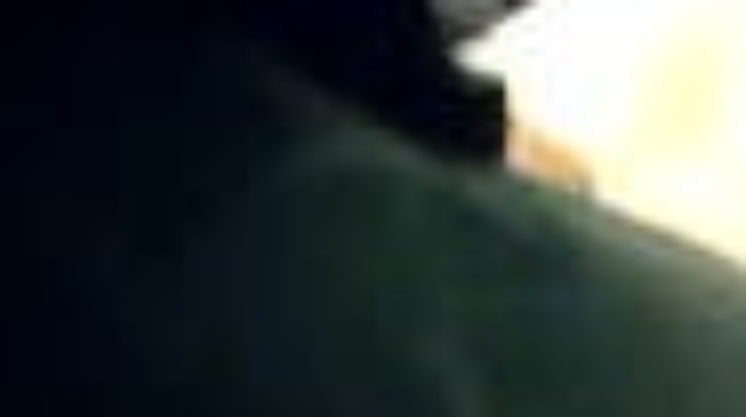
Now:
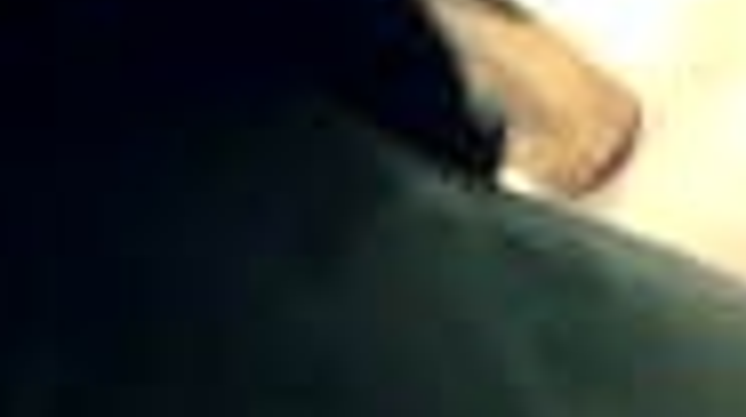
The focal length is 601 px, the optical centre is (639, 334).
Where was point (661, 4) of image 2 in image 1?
[615, 75]
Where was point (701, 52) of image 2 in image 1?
[650, 118]
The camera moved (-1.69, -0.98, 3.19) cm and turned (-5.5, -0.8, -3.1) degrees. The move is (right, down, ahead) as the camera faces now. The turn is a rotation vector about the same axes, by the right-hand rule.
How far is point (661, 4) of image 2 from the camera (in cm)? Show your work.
Match in image 1: (615, 75)
Lens distortion: too large to triangulate
Depth by eye ~ 41.2 cm
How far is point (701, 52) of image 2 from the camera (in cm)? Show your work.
Match in image 1: (650, 118)
Lens distortion: too large to triangulate
Depth by eye ~ 35.6 cm
